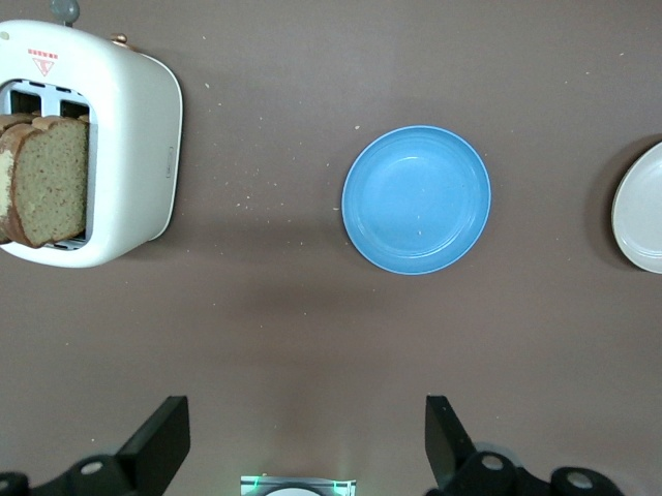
Query: How far laterally do the gripper fingers have to travel to be aligned with the blue plate at pixel (417, 195) (cm)? Round it.
Result: Best guess: 12 centimetres to the right.
Query: Identify whether the toaster at pixel (65, 71) is left or right of the gripper in the image.
Result: I'd say left.
Query: how much further does the gripper need to advance to be level with the blue plate at pixel (417, 195)
[cm] Round it.
Result: 39 centimetres.
Query: Current distance from fingertips to the bread at pixel (42, 154) (cm)? Round it.
Result: 31 centimetres away.
